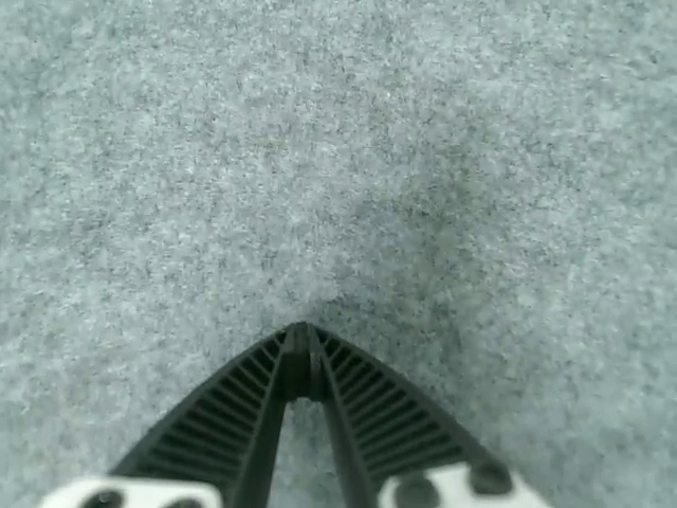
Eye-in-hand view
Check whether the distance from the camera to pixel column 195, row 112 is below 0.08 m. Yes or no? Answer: No
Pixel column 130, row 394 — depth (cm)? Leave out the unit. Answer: 14.6
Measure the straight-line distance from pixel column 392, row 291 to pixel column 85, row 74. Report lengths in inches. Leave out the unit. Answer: 5.3
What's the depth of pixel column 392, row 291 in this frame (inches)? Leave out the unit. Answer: 6.4
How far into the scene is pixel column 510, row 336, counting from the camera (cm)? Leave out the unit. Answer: 16.0
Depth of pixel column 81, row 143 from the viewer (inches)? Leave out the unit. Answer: 6.6
